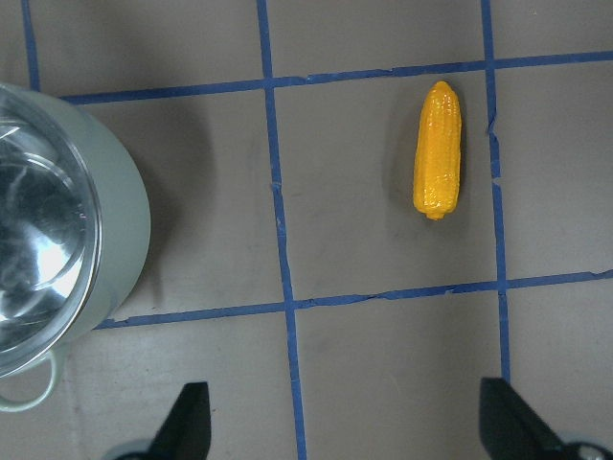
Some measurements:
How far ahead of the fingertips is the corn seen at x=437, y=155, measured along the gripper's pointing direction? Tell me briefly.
About 288 millimetres along the axis.

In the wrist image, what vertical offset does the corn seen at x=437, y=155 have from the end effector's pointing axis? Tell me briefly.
Approximately 105 millimetres up.

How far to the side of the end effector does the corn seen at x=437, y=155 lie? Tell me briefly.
About 114 millimetres to the right.

